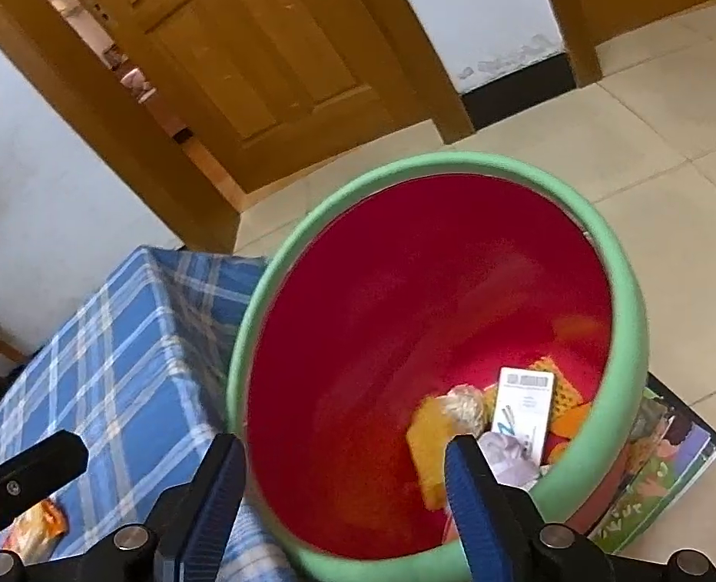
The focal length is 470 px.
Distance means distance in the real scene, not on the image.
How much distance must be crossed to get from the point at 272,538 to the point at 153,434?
4.39 inches

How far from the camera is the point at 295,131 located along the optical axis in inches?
61.89

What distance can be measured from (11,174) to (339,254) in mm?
1498

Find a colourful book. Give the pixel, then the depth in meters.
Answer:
[660,473], 0.328 meters

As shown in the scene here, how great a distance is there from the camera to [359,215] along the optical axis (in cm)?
31.9

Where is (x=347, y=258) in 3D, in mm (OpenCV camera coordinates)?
(-7, -23, 336)

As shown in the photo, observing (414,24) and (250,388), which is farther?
(414,24)

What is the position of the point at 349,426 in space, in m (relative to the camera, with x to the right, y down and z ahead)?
(-0.007, 0.110, 0.376)

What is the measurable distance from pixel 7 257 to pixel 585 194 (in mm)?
1908

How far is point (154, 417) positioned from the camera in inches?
10.28

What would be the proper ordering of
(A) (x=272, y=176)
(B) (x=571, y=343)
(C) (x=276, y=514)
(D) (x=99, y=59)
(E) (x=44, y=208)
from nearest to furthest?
(C) (x=276, y=514) < (B) (x=571, y=343) < (D) (x=99, y=59) < (E) (x=44, y=208) < (A) (x=272, y=176)

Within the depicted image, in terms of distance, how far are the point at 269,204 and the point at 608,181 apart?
1144 mm

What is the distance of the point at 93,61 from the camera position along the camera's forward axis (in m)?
1.211

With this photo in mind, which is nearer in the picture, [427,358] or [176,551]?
[176,551]

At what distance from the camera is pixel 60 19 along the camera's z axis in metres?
1.096

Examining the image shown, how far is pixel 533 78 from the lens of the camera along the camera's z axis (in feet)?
3.920

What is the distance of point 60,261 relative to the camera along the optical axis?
151.5cm

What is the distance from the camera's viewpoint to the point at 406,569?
154 mm

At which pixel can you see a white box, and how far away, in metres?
(525, 404), 0.385 metres
